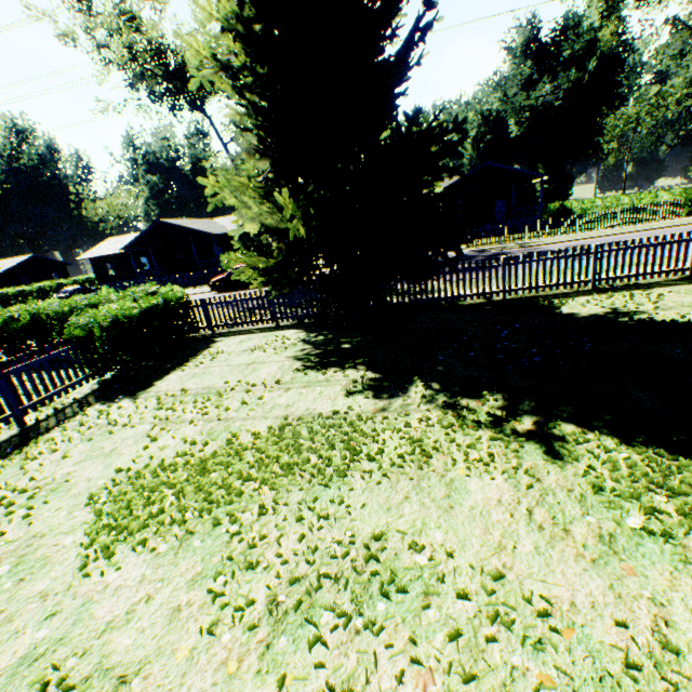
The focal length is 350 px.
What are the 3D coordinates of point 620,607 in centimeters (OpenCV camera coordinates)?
(194, 185, 245)

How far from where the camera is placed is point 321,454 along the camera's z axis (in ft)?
15.0

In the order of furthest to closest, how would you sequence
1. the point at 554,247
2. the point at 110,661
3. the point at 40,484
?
1. the point at 554,247
2. the point at 40,484
3. the point at 110,661

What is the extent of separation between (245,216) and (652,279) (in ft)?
37.7

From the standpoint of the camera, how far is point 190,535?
370cm

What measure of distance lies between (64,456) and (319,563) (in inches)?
199

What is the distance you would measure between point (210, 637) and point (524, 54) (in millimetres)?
58602

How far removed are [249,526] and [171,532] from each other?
2.90 feet

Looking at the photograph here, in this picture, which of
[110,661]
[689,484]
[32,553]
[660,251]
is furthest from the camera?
[660,251]

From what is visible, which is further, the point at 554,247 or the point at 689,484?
the point at 554,247

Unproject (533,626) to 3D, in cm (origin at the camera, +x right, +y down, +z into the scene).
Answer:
(131, 196, 241)

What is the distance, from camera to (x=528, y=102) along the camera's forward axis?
133 feet

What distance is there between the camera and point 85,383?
9.38 metres

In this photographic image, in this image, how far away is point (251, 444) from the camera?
520cm

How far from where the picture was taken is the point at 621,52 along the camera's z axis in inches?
1607

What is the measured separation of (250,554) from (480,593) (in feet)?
6.86

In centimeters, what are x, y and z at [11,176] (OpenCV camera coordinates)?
(-7611, -3848, 7869)

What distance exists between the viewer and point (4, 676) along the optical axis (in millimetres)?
2660

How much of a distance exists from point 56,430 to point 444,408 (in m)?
7.35

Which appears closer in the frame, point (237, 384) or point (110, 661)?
point (110, 661)

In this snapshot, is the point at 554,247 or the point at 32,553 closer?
the point at 32,553

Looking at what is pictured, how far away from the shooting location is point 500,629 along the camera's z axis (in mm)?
2438

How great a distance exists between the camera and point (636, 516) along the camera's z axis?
3.10 meters
